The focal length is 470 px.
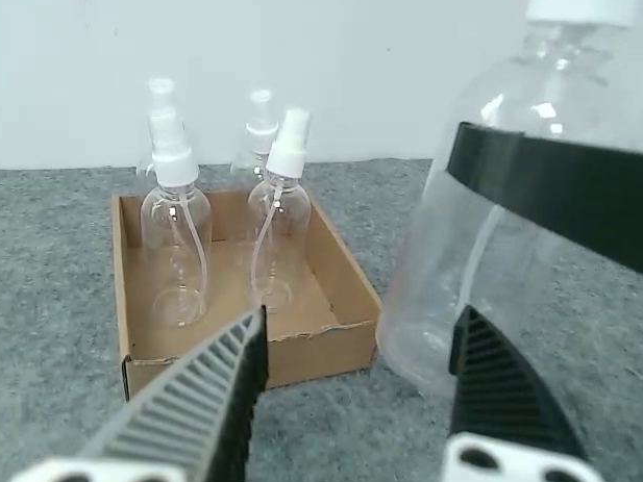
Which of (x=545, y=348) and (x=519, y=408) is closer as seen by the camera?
(x=519, y=408)

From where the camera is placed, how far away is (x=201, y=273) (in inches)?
14.10

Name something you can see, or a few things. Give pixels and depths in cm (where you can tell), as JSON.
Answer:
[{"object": "held bottle", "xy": [475, 259]}, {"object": "box", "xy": [299, 357], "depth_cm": 30.1}]

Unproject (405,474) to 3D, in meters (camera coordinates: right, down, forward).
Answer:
(0.051, 0.141, 0.286)

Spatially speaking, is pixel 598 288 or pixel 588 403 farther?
pixel 598 288

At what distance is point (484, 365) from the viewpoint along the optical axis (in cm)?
9.6

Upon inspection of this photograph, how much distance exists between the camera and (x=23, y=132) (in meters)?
0.496

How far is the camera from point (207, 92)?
1.748 ft

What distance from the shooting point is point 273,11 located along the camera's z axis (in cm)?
49.6

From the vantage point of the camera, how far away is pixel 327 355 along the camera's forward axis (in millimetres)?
309

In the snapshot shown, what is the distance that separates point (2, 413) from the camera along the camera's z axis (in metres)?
0.282

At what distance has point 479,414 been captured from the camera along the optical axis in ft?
0.266

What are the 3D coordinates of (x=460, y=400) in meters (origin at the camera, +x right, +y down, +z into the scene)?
(0.026, 0.030, 0.088)

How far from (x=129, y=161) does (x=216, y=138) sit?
4.12 inches

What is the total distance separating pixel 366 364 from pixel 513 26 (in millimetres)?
471

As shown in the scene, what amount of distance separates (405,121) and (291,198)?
344mm

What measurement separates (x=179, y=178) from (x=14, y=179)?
0.980 feet
